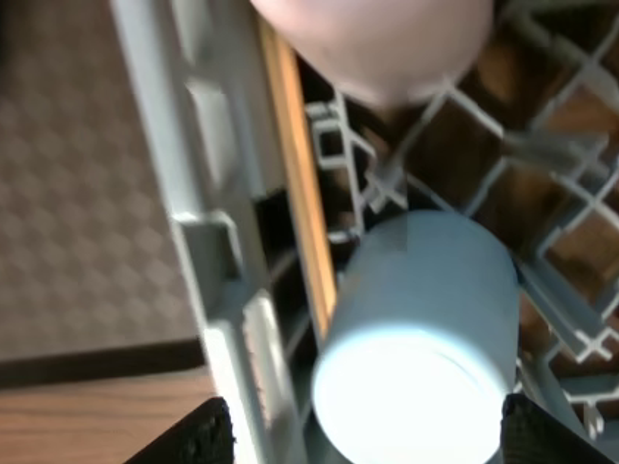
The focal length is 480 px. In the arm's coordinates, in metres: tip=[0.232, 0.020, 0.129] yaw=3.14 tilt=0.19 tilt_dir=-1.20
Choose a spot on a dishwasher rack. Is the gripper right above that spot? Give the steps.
Dishwasher rack: pixel (228, 175)
Where the gripper would land: (365, 354)
Offset right in the image ≈ -0.048 m
Offset up in the image ≈ 0.046 m
Image right, in the arm's axes = (cos(yaw), sin(yaw)) = (cos(3.14), sin(3.14)) = (-1.000, 0.002)
Image up, in the arm's axes = (-sin(yaw), cos(yaw)) = (-0.002, -1.000)
Move = offset right × image right + offset up × image up = -0.048 × (-1.000, 0.002) + 0.046 × (-0.002, -1.000) = (0.048, -0.046) m
New position = tip + move = (0.232, 0.020) + (0.048, -0.046) = (0.280, -0.026) m
Length of the move = √(0.048² + (-0.046)²) = 0.066 m
Lined up (within 0.02 m)? 0.066 ≥ 0.02, so no
